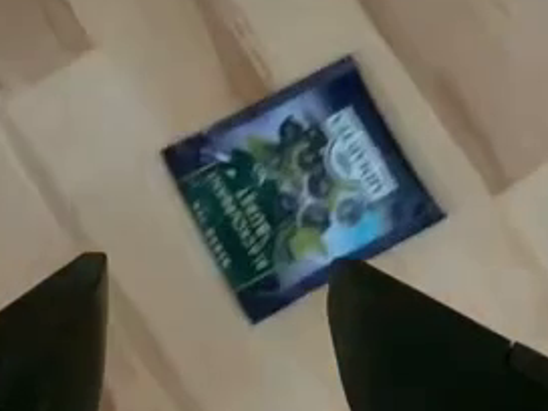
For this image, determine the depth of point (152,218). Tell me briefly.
8.8 inches from the camera.
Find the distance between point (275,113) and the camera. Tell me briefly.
Roughly 9.1 inches.
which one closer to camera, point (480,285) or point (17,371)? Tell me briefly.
Point (17,371) is closest.
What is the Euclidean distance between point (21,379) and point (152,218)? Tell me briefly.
The distance is about 6.4 inches.
